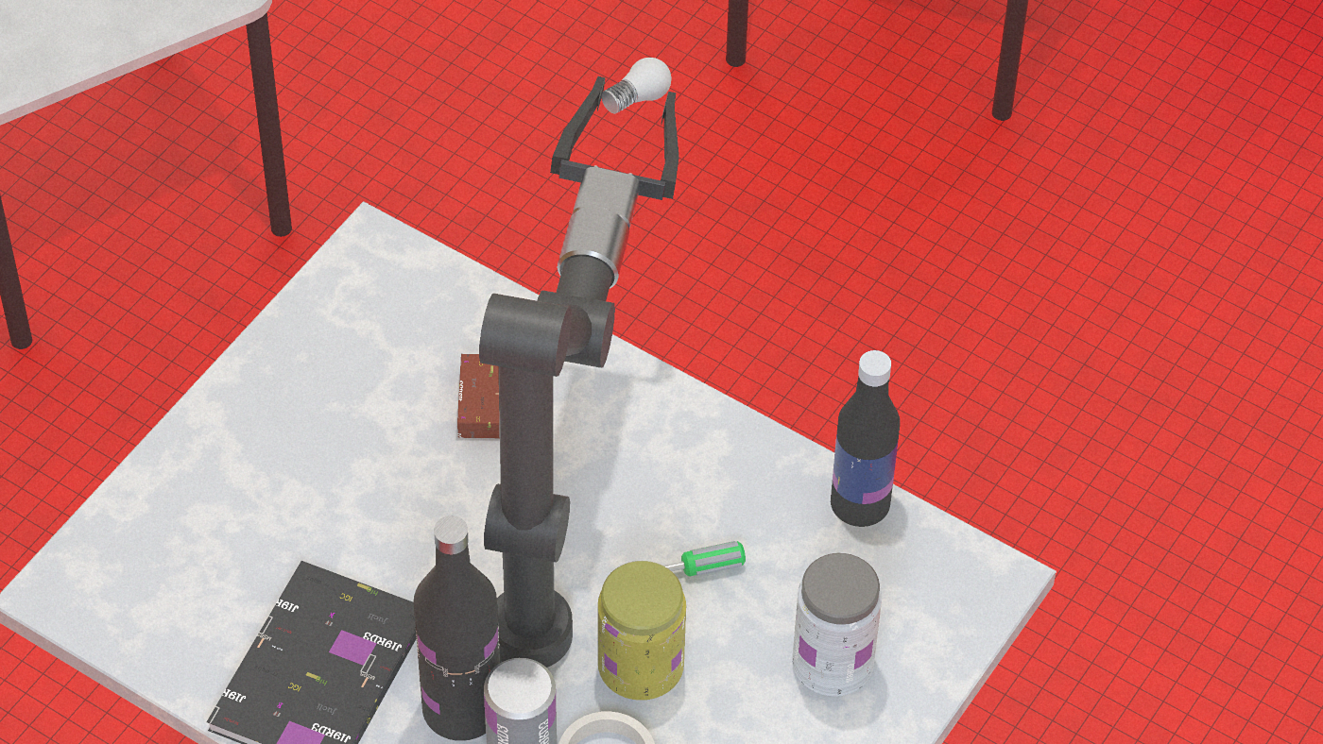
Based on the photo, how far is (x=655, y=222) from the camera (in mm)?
4599

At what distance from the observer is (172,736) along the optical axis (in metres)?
4.109

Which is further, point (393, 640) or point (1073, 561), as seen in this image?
point (1073, 561)

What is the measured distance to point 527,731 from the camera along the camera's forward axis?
3.120m

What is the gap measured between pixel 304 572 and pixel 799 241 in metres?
1.425

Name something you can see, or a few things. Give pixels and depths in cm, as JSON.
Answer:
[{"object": "bottle", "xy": [455, 635], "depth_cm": 307.4}, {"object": "jar", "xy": [641, 630], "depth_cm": 315.2}]

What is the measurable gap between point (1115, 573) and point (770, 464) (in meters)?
0.980

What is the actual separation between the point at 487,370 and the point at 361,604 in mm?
299

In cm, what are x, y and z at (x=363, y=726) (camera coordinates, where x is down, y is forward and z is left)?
(33.5, 321.7, 28.2)

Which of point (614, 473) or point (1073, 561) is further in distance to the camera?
point (1073, 561)

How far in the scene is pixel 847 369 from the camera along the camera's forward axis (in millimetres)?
4455

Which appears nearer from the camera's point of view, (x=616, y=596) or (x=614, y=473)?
(x=616, y=596)

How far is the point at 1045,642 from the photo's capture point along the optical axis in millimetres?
4207

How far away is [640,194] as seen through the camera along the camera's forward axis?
3268mm

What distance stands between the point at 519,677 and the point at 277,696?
0.848 feet

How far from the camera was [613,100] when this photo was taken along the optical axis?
130.73 inches

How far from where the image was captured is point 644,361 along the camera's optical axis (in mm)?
3495

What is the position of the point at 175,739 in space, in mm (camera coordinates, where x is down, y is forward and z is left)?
(444, 4107, 586)
